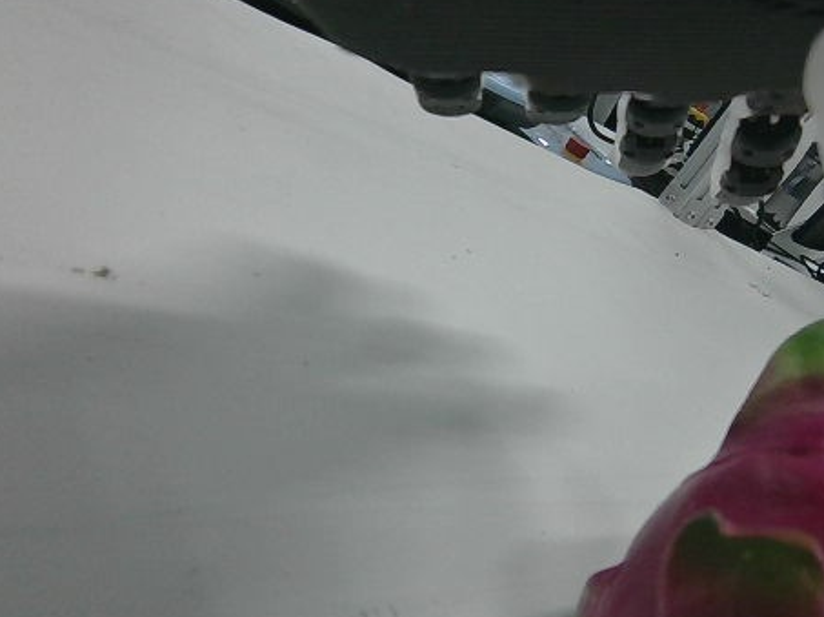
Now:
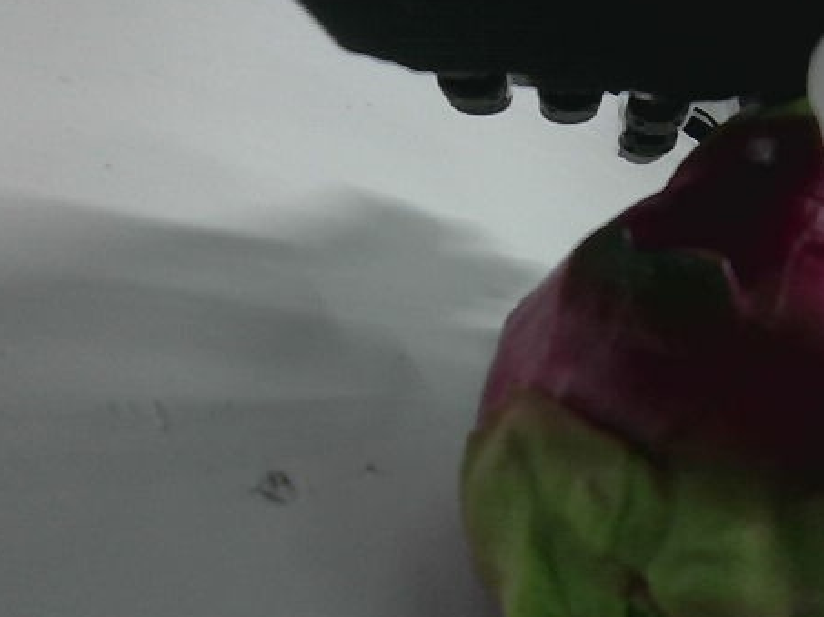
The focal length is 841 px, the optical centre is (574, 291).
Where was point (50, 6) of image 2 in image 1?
[228, 192]
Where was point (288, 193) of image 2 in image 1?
[431, 367]
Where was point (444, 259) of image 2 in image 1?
[554, 418]
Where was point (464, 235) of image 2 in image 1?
[564, 388]
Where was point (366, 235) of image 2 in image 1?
[494, 402]
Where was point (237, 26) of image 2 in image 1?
[359, 182]
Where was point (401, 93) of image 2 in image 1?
[489, 232]
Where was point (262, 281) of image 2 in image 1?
[433, 466]
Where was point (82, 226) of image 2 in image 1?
[304, 431]
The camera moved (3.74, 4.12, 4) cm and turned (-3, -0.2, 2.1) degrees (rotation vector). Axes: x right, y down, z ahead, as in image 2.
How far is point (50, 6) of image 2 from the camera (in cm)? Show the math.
In image 1: (228, 192)
Lens distortion: small
With the camera's turn undone = (228, 192) rotated by (3, 0.2, -2.1) degrees = (225, 160)
Parallax in x = 225 - 50 = 175 px
Pixels from centre = 225 - 574 = -349 px
Depth = (focal length * move right - pixels from centre * move ahead) / parallax = (841 * 3.74 - (-349) * 4) / 175 = (3145.34 - (-1396)) / 175 = 4541.34 / 175 = 26.0 cm
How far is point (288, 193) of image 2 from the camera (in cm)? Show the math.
In image 1: (431, 367)
Lens distortion: small
With the camera's turn undone = (431, 367) rotated by (3, 0.2, -2.1) degrees = (437, 328)
Parallax in x = 437 - 288 = 149 px
Pixels from centre = 437 - 574 = -137 px
Depth = (focal length * move right - pixels from centre * move ahead) / parallax = (841 * 3.74 - (-137) * 4) / 149 = (3145.34 - (-548)) / 149 = 3693.34 / 149 = 24.8 cm
